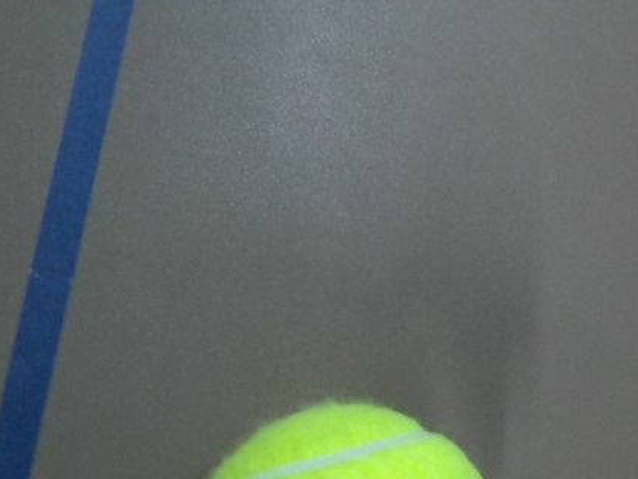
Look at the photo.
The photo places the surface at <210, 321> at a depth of 19 cm.
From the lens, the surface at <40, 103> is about 19 cm away.
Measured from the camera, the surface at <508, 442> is 20 cm away.
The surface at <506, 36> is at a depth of 22 cm.
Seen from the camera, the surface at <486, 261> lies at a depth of 21 cm.
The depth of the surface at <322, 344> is 19 cm.
